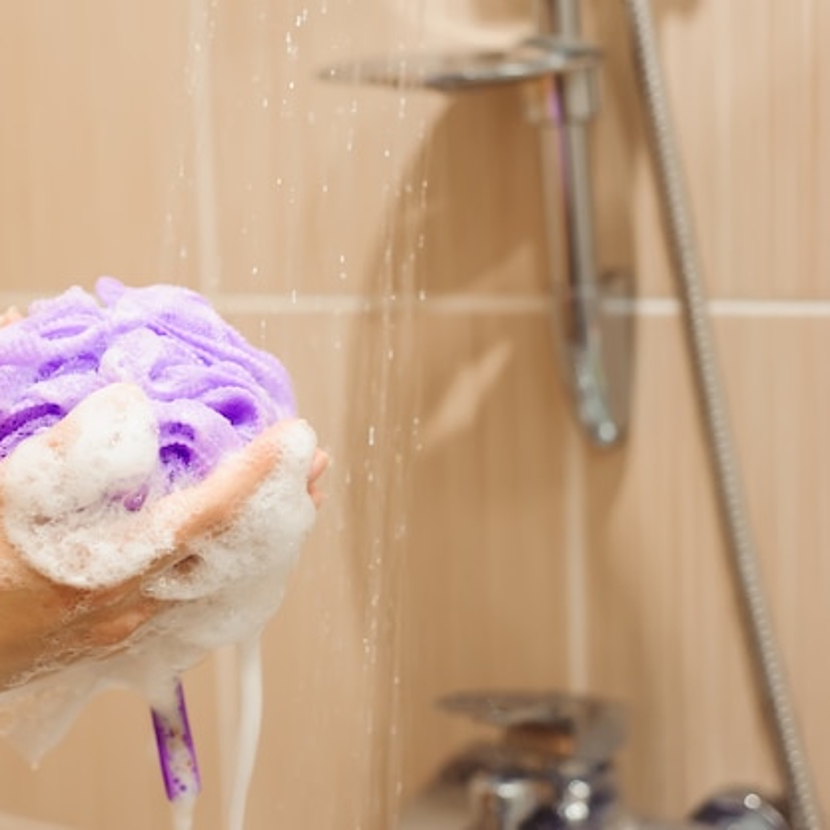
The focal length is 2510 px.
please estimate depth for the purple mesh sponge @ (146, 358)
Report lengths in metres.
0.872 m
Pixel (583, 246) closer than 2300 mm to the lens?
yes
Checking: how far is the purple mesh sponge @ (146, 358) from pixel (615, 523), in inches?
14.6 in
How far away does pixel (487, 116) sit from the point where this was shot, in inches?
46.0 in
